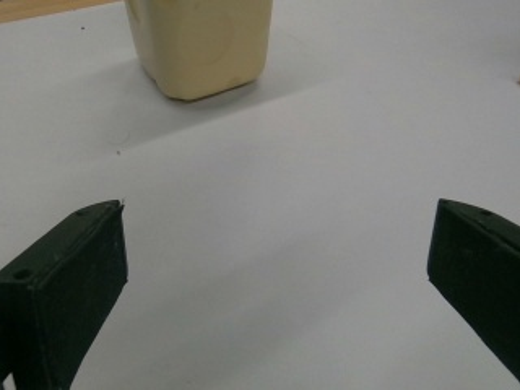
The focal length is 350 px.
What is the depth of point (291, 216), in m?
0.20
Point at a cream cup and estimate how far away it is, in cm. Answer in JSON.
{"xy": [200, 44], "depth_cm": 21.5}
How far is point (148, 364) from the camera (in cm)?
14.8
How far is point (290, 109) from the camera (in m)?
0.25
